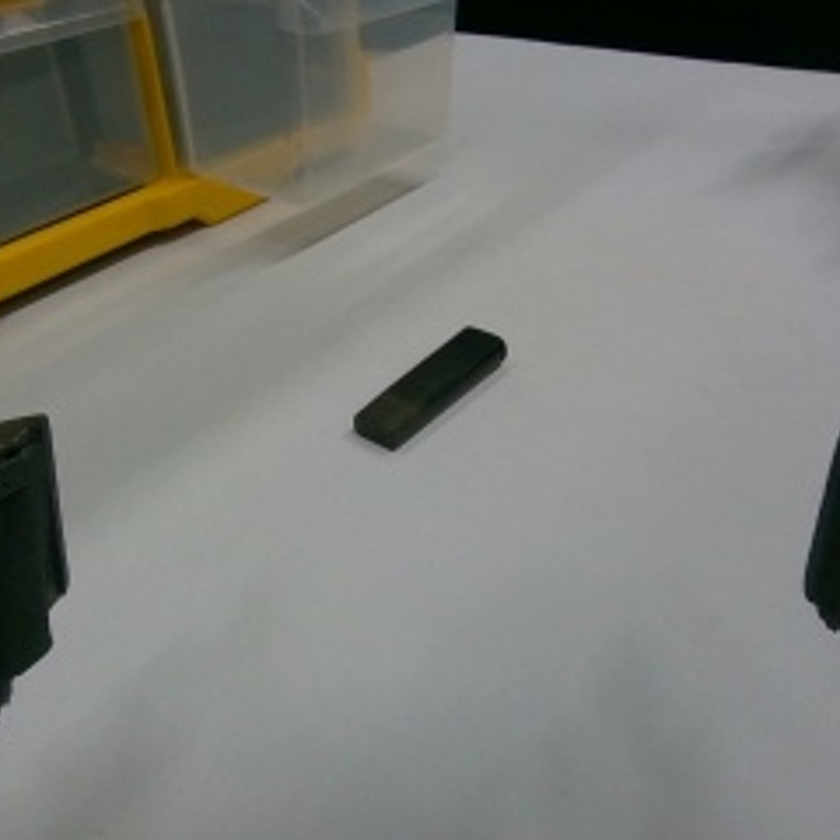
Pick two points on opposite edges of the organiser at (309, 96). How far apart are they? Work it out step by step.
Real size ≈ 13.0 cm
Edge pixels: (173, 99), (446, 99)
Size in the image = 446 - 173 = 273 px
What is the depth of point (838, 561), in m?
0.08
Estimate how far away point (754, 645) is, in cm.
17.0
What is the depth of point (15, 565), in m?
0.08
